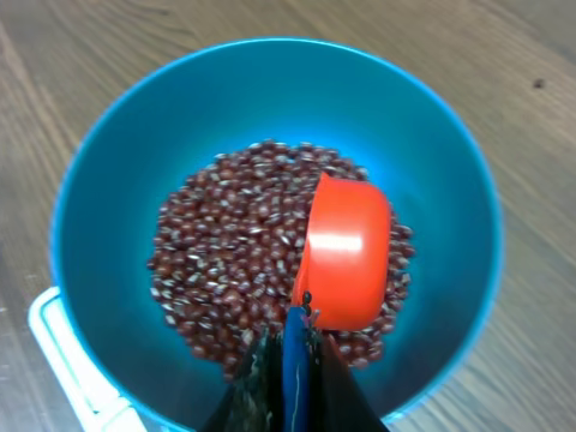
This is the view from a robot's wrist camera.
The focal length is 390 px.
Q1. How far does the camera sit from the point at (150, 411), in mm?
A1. 119 mm

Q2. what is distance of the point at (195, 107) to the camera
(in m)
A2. 0.197 m

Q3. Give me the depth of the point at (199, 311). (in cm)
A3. 18.5 cm

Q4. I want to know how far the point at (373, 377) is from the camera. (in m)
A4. 0.158 m

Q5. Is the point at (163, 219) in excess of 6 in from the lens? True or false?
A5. true

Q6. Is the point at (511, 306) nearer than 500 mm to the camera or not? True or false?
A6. true

